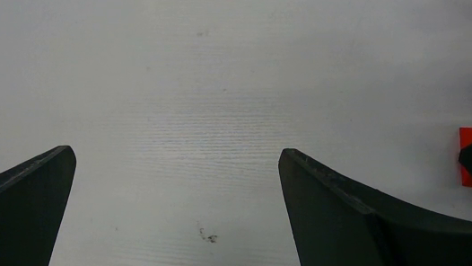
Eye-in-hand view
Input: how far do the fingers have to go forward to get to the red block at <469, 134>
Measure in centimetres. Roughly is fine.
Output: 9
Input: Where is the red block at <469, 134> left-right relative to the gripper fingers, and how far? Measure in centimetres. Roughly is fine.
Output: 24 to the right
